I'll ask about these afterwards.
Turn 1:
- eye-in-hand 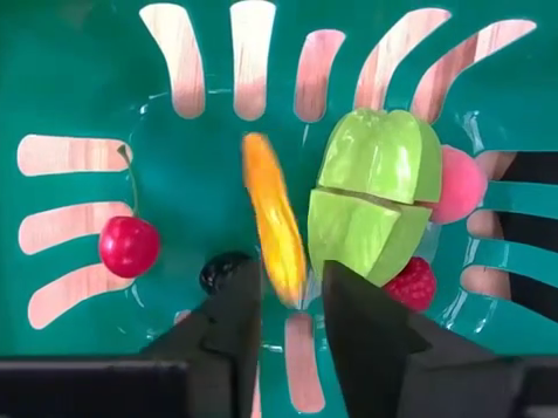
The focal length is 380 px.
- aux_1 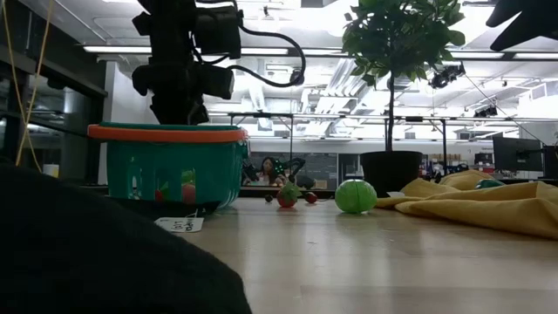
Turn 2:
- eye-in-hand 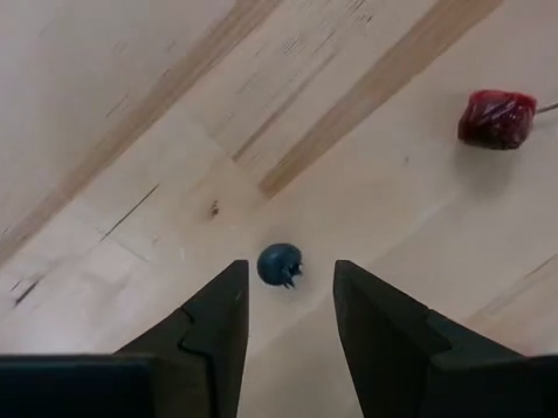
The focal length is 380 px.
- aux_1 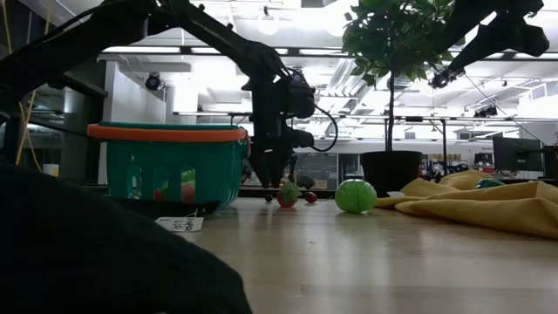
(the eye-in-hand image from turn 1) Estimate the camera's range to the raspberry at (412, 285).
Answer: roughly 160 millimetres
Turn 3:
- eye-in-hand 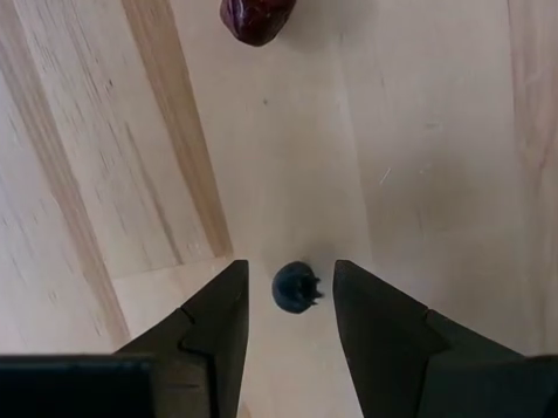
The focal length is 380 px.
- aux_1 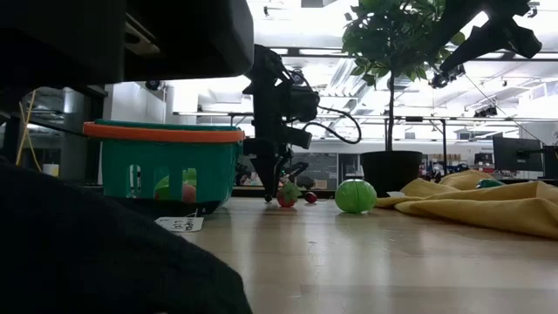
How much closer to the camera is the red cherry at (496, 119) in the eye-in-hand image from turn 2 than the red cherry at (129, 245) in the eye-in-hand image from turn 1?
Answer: 43 millimetres
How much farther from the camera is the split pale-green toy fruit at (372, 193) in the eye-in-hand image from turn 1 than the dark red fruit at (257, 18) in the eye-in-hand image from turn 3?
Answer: 41 millimetres
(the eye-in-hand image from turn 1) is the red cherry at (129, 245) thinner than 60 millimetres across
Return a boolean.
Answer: true
